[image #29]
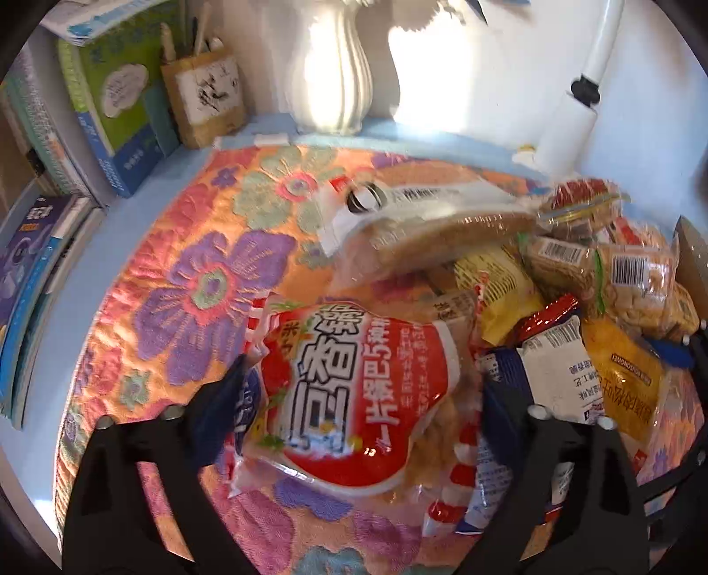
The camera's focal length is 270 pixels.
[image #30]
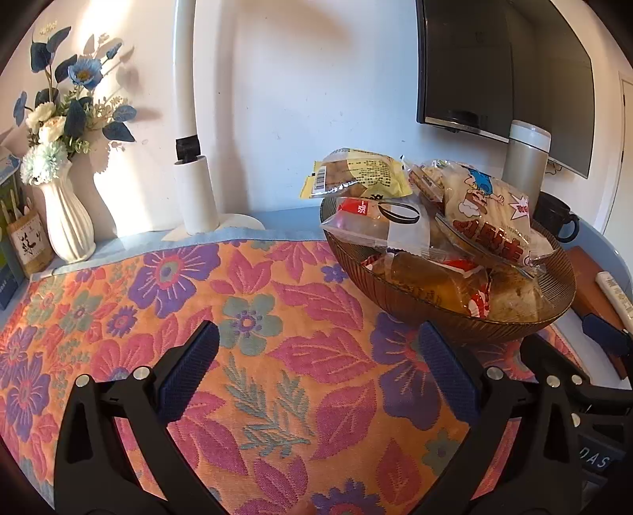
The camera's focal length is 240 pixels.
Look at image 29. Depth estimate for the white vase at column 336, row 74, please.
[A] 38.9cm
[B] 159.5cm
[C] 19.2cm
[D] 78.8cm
[C]

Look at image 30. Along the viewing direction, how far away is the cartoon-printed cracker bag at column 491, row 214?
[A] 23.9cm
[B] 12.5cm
[B]

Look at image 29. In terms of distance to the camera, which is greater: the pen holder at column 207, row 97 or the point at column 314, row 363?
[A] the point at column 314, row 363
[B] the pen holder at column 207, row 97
[B]

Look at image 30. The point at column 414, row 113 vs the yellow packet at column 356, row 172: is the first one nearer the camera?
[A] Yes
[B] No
[B]

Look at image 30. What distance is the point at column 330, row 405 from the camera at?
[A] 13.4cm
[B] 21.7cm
[A]

